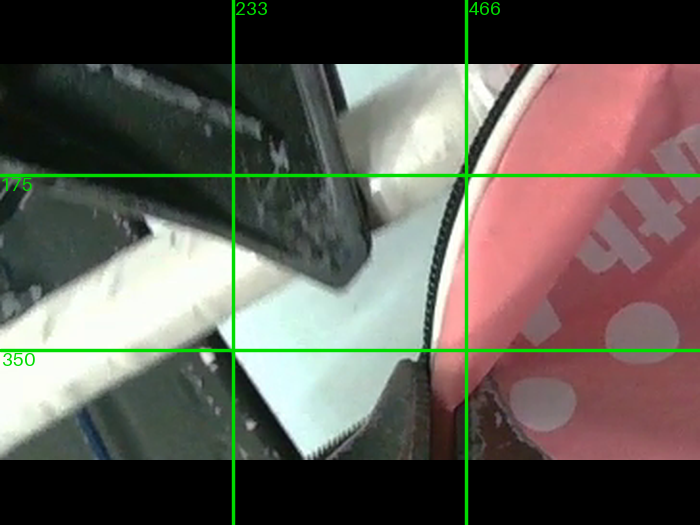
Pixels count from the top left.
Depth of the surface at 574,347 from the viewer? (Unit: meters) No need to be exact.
0.17 m.
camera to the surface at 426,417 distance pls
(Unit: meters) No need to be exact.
0.11 m.
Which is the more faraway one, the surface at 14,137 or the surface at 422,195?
The surface at 422,195.
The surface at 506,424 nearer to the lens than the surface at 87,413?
Yes.
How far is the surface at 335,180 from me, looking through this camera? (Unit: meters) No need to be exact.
0.16 m.
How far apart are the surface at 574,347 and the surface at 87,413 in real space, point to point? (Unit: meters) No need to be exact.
0.21 m.
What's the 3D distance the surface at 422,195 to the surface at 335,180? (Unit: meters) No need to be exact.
0.02 m.
